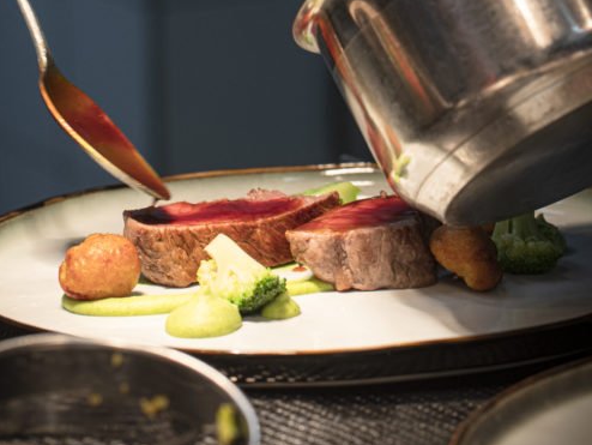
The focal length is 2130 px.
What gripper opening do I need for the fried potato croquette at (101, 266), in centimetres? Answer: Just about 3.0 cm.
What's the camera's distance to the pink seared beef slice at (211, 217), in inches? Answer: The pink seared beef slice at (211, 217) sits about 32.6 in away.
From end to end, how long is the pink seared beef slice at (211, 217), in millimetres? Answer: Approximately 79 mm.
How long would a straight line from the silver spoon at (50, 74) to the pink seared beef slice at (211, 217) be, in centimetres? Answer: About 10.1 cm, straight-line.
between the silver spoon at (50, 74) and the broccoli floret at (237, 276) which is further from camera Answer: the silver spoon
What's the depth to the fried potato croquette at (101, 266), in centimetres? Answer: 77.3 cm, roughly.
